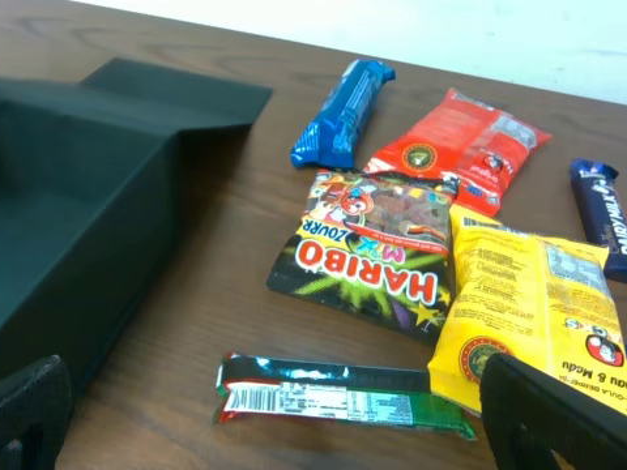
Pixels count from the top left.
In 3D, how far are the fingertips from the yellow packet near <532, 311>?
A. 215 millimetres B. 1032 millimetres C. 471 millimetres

A

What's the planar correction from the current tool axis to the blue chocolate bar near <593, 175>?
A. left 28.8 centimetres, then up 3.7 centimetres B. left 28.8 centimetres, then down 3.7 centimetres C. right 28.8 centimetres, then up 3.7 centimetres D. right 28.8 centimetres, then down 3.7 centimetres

D

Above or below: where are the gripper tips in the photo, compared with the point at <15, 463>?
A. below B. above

B

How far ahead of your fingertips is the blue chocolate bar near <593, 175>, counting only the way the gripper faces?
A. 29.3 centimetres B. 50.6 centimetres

A

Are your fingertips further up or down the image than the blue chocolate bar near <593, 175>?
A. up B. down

B

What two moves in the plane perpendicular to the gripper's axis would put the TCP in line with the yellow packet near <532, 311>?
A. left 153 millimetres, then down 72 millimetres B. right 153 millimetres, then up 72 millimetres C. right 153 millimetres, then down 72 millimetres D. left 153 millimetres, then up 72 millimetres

C

